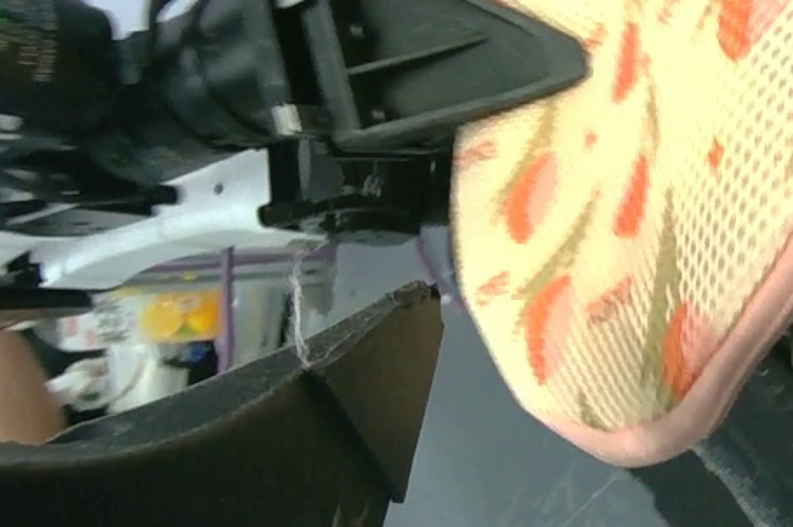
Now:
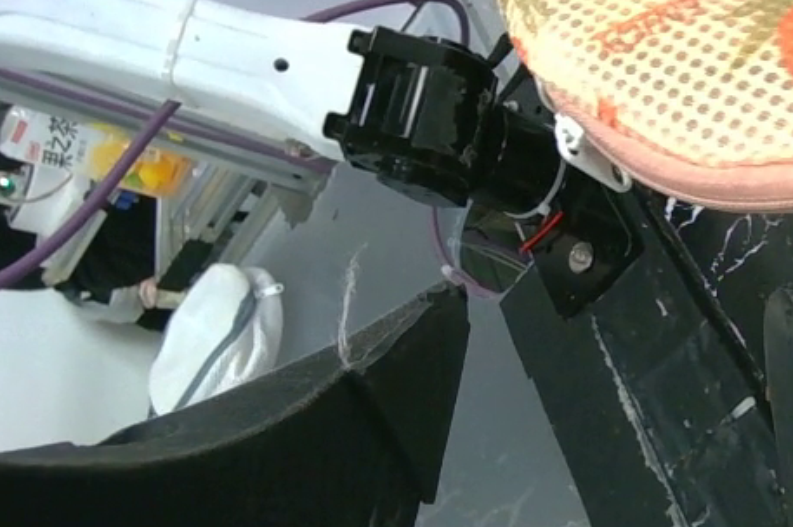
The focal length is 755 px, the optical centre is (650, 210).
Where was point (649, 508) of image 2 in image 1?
hidden
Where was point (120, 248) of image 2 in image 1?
hidden
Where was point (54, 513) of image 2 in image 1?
on the gripper
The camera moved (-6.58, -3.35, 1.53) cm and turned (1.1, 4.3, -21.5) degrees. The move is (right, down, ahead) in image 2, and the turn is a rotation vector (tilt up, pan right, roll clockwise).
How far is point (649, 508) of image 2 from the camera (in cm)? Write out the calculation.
Match in image 1: hidden, so can't triangulate
Depth by eye: about 37.7 cm
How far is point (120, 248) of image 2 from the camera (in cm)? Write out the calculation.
Match in image 1: hidden, so can't triangulate
Depth by eye: about 118.1 cm
